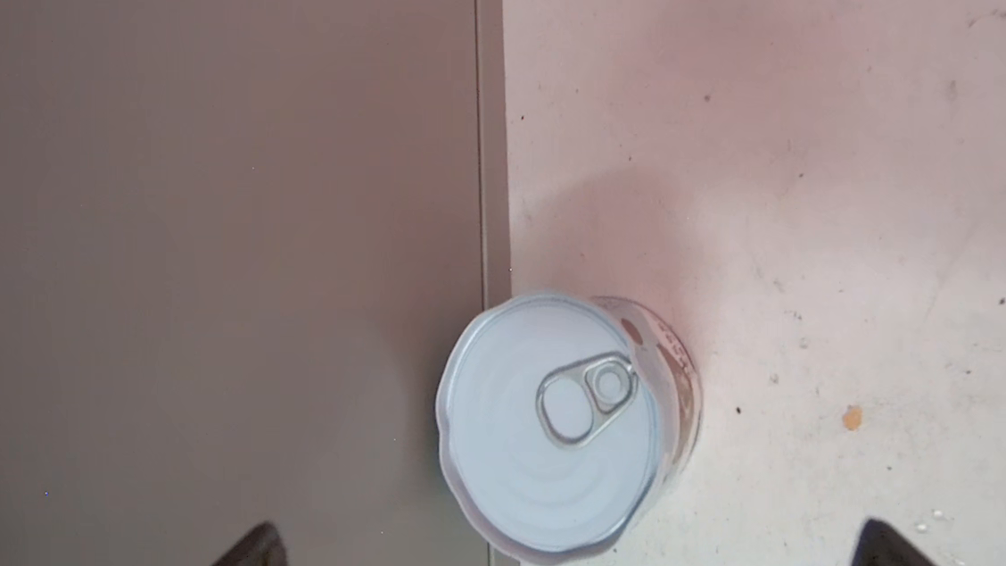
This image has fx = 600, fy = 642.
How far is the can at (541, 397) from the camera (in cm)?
17.4
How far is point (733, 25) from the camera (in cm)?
23.8
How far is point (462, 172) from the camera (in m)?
0.238
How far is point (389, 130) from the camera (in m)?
0.199
